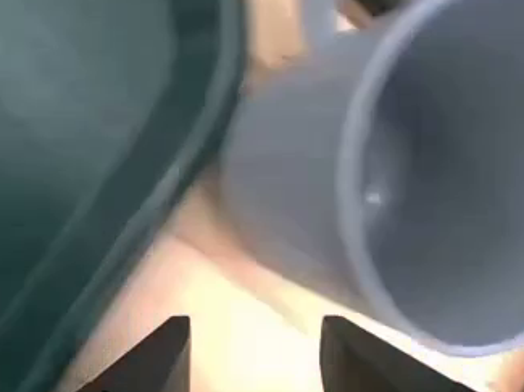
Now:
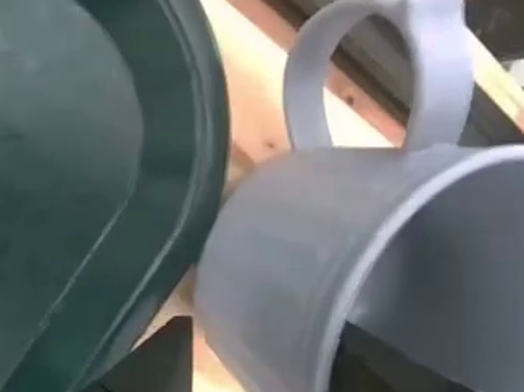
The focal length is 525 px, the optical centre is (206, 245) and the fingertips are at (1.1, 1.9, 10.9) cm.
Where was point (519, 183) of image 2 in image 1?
[497, 18]
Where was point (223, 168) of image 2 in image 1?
[242, 62]
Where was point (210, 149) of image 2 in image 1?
[236, 33]
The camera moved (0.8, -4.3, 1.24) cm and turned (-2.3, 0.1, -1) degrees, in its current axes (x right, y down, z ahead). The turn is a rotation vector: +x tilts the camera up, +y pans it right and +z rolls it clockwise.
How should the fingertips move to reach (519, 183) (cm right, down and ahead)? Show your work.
Match in image 1: (497, 18)
Lens distortion: small
With the camera's turn undone = (497, 18) rotated by (2.3, -0.1, 1) degrees = (505, -2)
Parallax in y = -2 - 183 = -185 px
Pixels from centre = -2 - 245 = -247 px
Depth = (focal length · move down - pixels from centre · move ahead) / parallax = (525 · (-4.3) - (-247) · 1.24) / (-185) = (-2257.5 - (-306.28)) / (-185) = -1951.22 / (-185) = 10.5 cm
Right of the camera = (x - centre x) · depth / focal length = (519 - 206) · 10.5 / 525 = 6.3 cm
Down from the camera = (y - centre y) · depth / focal length = (183 - 245) · 10.5 / 525 = -1.2 cm
Offset = (right, down, depth) - fingertips = (6.3, -1.2, 10.5) - (1.1, 1.9, 10.9) = (5.2, -3.1, -0.4) cm
Between the fingers? no
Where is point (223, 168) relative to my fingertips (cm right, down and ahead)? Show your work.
Match in image 1: (242, 62)
Lens distortion: small
With the camera's turn undone = (242, 62) rotated by (2.3, -0.1, 1) degrees = (245, 39)
Parallax in y = 39 - 168 = -129 px
Pixels from centre = 39 - 245 = -206 px
Depth = (focal length · move down - pixels from centre · move ahead) / parallax = (525 · (-4.3) - (-206) · 1.24) / (-129) = (-2257.5 - (-255.44)) / (-129) = -2002.06 / (-129) = 15.5 cm
Right of the camera = (x - centre x) · depth / focal length = (223 - 206) · 15.5 / 525 = 0.5 cm
Down from the camera = (y - centre y) · depth / focal length = (168 - 245) · 15.5 / 525 = -2.3 cm
Offset = (right, down, depth) - fingertips = (0.5, -2.3, 15.5) - (1.1, 1.9, 10.9) = (-0.6, -4.2, 4.6) cm
Between the fingers? no
